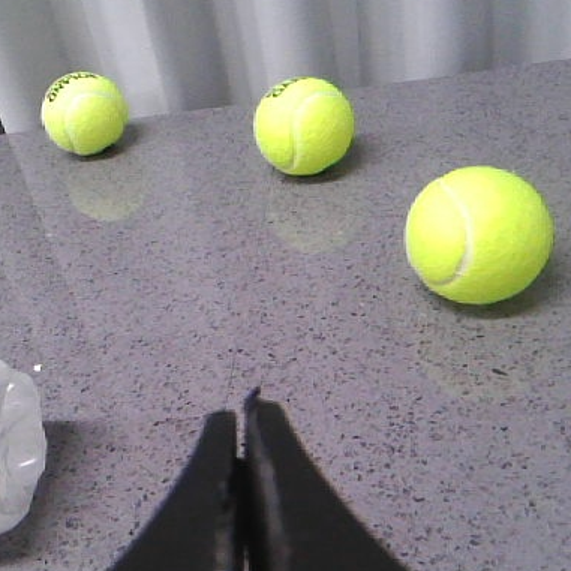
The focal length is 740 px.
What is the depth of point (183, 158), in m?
0.582
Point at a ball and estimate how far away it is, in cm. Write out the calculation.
Position in the image: (478, 236)
Edge pixels: (479, 167), (479, 303)
Apparent size = 303 − 167 = 136 px
Actual size ≈ 6.4 cm
Distance = focal length × actual size ÷ apparent size = 740 × 6.4 ÷ 136 = 34.8 cm
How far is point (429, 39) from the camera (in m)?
0.622
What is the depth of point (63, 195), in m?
0.566
